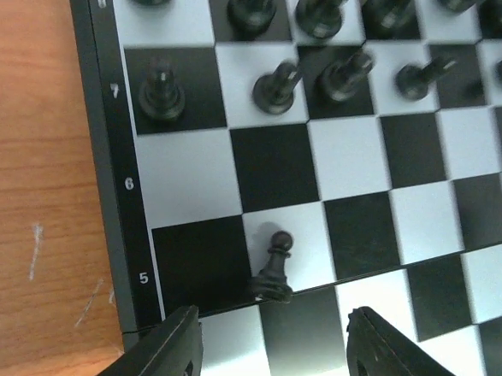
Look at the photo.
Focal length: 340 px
[request] tcp to the black pawn at <413, 79> along the approach axis, how far
No need to be exact. Don't use digits.
[reply] eight centimetres
[request] Tell me the sideways distance I'd have to cover to line up with the board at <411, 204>. No need to be exact. Don't use digits.
[reply] six centimetres right
[request] What translation, sideways and vertical only, points the jaws at the black pawn at <413, 79>? No need to be exact. Don't use digits.
[reply] six centimetres right, then six centimetres up
[request] How deep is the board relative to the fingertips, in the gripper's pointing direction? No need to be exact. Don't use digits.
[reply] six centimetres
[request] wrist cam says up or down from the gripper axis for the board?
[reply] up
